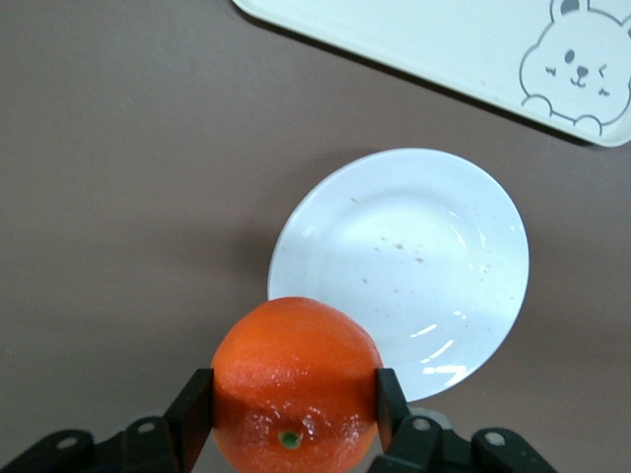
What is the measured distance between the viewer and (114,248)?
305 millimetres

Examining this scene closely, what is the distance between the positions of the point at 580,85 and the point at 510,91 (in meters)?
0.065

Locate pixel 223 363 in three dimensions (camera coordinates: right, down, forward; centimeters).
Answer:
(-3.8, 4.9, 15.2)

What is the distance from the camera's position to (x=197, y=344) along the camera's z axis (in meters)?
0.337

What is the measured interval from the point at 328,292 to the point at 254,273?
0.219 ft

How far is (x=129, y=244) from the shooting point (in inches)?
12.05

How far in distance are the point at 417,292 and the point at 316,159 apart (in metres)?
0.153

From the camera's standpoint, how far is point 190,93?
28.6 cm

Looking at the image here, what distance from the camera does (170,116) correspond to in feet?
0.945

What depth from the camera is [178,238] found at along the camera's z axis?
312 millimetres

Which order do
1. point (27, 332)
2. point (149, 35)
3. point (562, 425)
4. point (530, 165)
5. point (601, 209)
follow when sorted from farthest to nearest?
point (562, 425), point (601, 209), point (530, 165), point (27, 332), point (149, 35)

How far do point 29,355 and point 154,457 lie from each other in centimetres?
30.0

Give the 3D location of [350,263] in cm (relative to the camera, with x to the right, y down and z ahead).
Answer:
(2.8, 2.0, 33.7)

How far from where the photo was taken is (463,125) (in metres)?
0.327

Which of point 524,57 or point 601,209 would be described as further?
point 601,209

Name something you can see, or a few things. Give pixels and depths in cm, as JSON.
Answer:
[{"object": "orange", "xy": [296, 381], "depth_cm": 13.9}]

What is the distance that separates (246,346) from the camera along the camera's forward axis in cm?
15.0

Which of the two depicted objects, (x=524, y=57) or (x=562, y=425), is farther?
(x=562, y=425)
